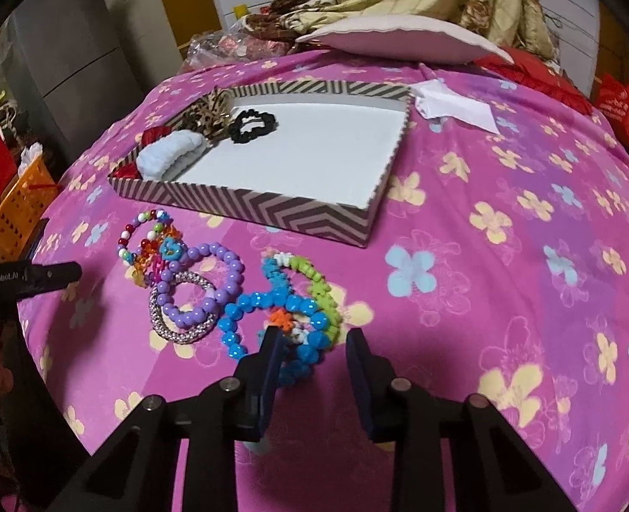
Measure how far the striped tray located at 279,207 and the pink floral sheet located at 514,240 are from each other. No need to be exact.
Estimated: 7 inches.
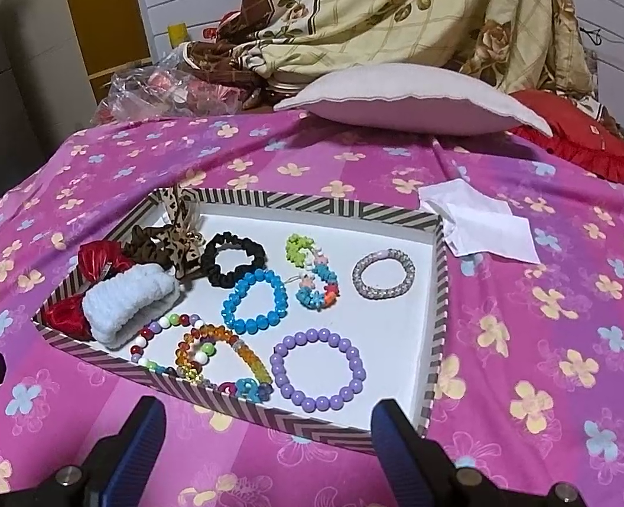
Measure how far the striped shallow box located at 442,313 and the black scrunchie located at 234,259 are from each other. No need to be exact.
Estimated: 8 inches.
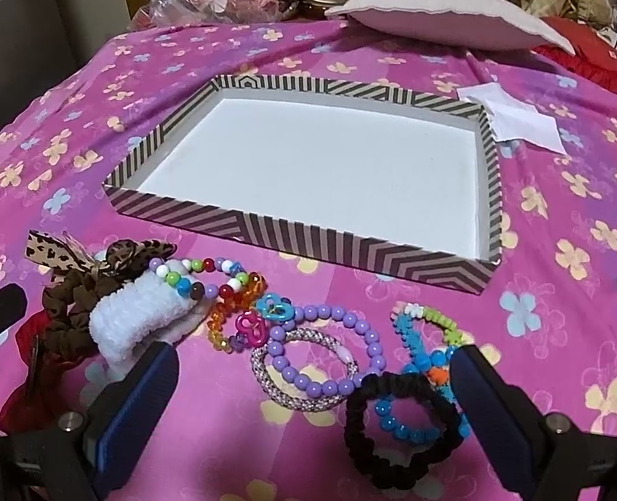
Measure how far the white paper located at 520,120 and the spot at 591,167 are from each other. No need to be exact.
Estimated: 4 inches.
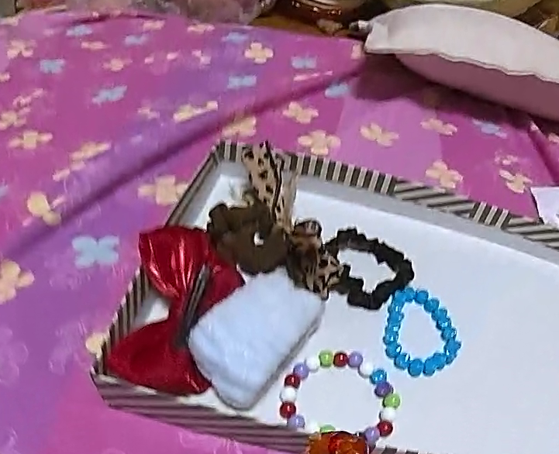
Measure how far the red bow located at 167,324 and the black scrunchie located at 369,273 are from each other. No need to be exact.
Estimated: 6 inches.
